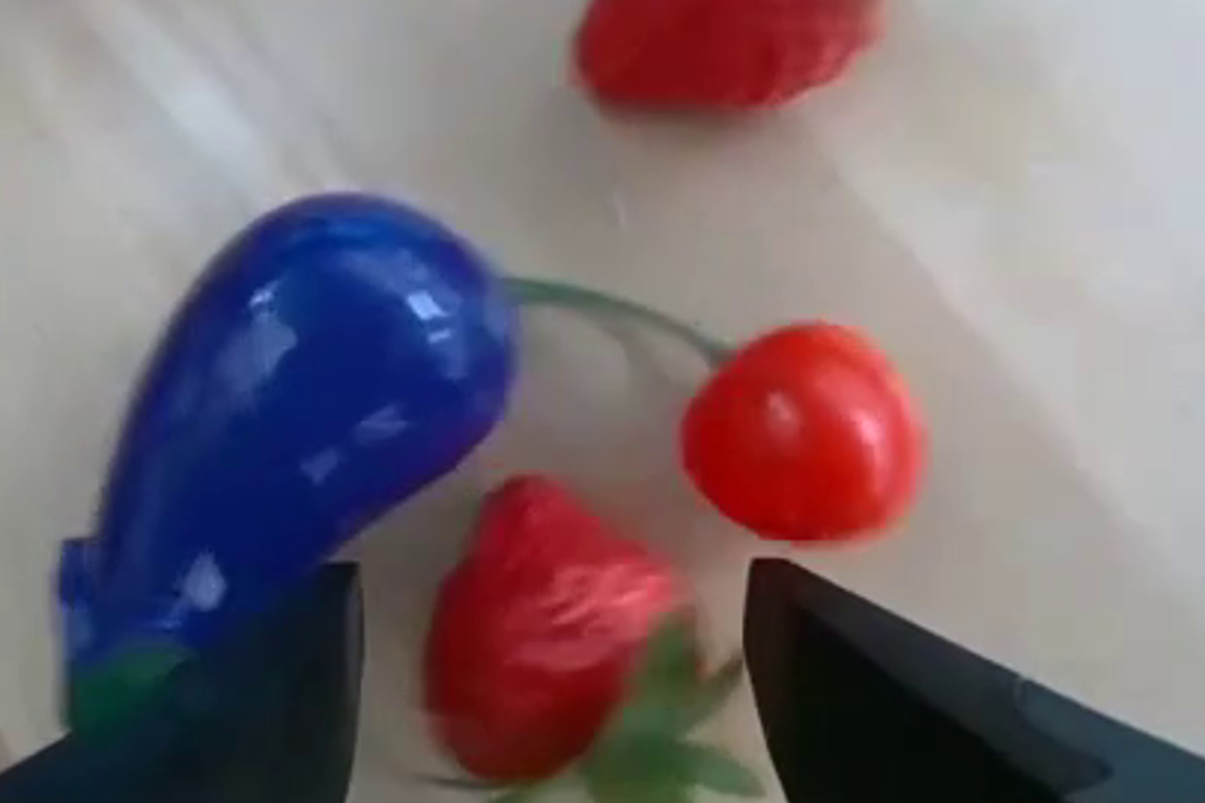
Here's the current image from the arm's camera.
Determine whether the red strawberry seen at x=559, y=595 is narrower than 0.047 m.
Yes
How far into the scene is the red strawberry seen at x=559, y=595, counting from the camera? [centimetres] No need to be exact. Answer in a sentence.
Measured from the camera, the red strawberry seen at x=559, y=595 is 11 cm away.
